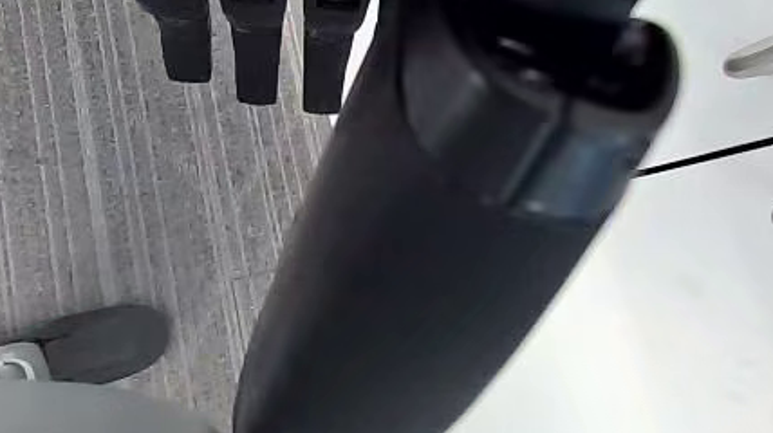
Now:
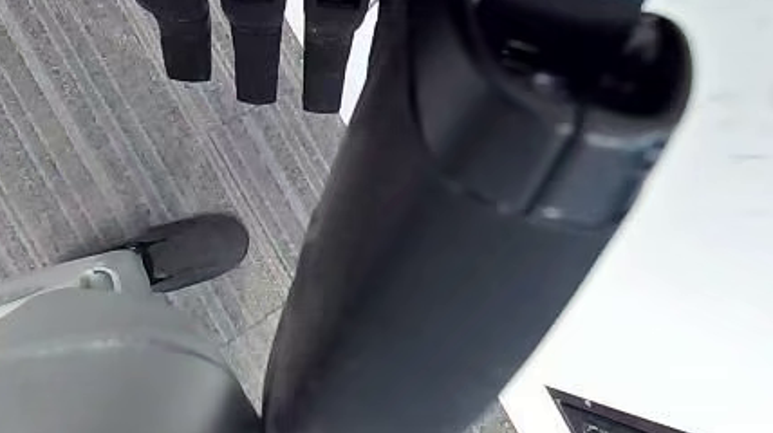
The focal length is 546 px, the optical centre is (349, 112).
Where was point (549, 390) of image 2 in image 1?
out of view
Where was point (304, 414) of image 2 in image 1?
on the gripper
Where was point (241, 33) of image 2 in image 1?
on the gripper
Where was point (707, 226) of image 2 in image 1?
out of view
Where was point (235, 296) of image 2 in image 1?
out of view
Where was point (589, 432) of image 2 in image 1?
out of view
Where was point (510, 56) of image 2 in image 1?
on the gripper
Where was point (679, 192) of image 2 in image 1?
out of view
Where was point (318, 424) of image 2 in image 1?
on the gripper
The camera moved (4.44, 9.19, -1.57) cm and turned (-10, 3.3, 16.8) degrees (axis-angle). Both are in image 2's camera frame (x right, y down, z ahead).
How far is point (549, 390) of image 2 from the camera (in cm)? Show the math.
In image 1: out of view, so can't triangulate
Depth by eye ~ 58.1 cm
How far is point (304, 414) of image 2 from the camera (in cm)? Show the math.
In image 1: it moves with the camera, so can't triangulate
Depth by eye ~ 7.4 cm
